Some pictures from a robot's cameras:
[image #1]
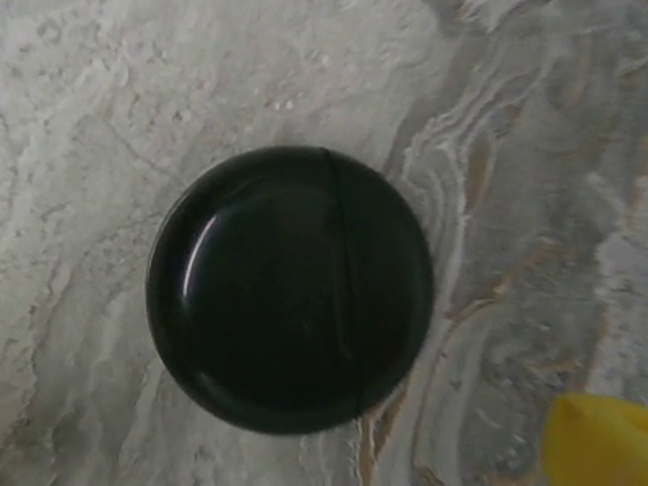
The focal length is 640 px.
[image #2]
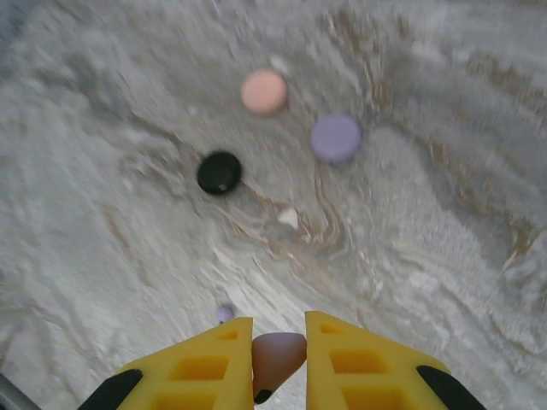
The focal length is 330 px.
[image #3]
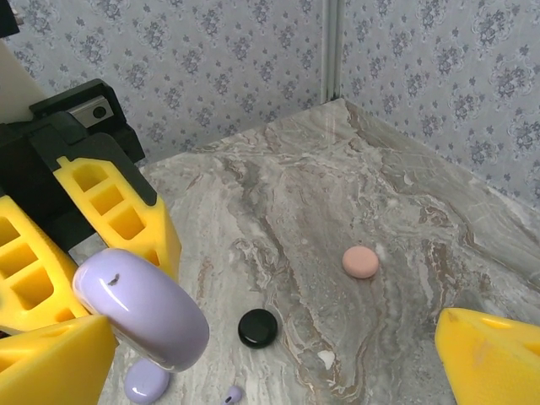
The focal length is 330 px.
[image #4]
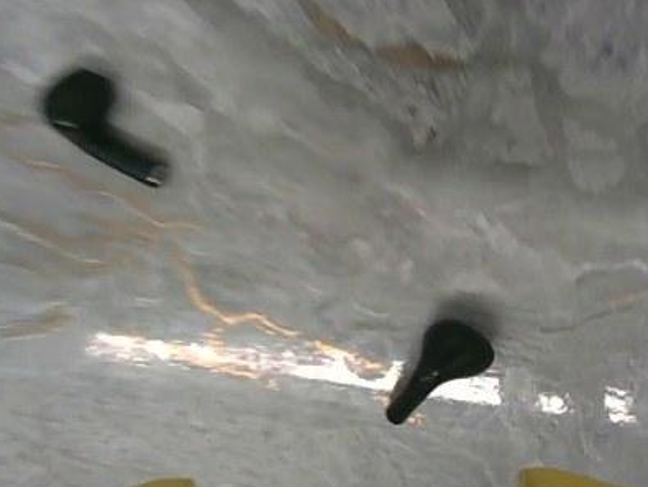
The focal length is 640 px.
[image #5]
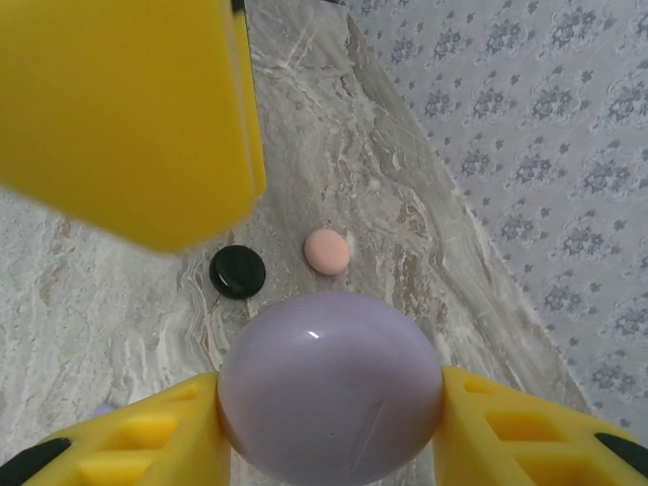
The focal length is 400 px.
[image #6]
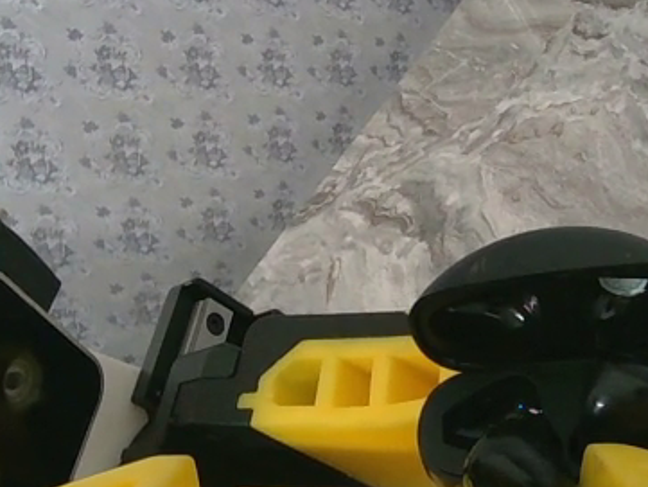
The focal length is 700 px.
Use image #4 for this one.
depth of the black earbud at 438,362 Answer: 14.6 centimetres
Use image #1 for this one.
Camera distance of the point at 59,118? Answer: 10.7 centimetres
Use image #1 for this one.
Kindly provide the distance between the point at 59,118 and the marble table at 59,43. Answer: 1.3 centimetres
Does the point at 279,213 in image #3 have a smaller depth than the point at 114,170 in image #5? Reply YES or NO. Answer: NO
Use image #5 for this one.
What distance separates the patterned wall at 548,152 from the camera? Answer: 52.5 centimetres
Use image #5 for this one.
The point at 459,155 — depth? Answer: 62.3 centimetres
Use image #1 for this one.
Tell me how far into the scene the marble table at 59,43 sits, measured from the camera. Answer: 10.5 centimetres
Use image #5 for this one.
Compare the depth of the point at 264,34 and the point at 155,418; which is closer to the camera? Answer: the point at 155,418
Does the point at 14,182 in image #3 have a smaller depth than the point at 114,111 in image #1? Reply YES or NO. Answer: NO
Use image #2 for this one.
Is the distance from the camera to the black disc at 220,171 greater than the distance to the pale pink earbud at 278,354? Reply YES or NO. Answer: YES
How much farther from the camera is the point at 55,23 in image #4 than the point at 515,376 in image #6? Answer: 4.0 centimetres
